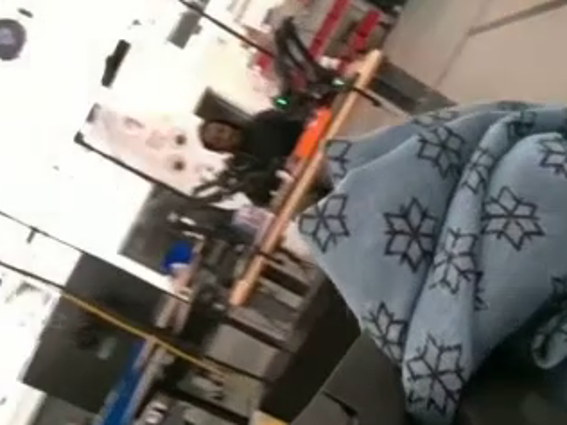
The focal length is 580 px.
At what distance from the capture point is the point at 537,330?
0.086 meters

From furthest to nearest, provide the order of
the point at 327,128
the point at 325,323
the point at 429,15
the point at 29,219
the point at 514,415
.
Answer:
the point at 429,15 > the point at 29,219 > the point at 327,128 > the point at 325,323 > the point at 514,415

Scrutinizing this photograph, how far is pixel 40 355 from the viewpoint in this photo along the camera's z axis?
278.5 centimetres

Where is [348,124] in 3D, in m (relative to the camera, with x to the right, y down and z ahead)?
(0.304, -0.396, 2.653)

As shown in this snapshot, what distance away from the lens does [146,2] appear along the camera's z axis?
3659 millimetres

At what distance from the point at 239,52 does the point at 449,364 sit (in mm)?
3826

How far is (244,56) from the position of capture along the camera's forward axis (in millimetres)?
3759

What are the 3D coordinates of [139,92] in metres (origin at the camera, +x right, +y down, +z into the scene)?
(-0.843, -0.708, 3.627)

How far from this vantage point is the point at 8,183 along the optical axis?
351.1cm

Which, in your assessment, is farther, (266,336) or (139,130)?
(139,130)

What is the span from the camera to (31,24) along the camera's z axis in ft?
11.305

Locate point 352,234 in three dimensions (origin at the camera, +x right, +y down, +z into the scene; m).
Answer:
(0.011, 0.004, 0.094)

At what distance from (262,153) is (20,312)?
2.250 m

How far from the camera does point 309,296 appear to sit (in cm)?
243.5

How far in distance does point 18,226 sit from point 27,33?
1.082m

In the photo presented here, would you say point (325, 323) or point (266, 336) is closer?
point (325, 323)

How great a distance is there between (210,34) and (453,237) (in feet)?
12.595

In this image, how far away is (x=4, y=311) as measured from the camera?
13.864 ft

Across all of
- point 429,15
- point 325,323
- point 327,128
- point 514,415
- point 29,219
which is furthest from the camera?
point 429,15

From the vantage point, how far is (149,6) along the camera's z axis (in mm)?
3661

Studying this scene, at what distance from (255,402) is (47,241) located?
184.3 cm

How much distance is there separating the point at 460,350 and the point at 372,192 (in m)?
0.029

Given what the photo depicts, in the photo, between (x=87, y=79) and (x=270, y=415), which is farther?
(x=87, y=79)
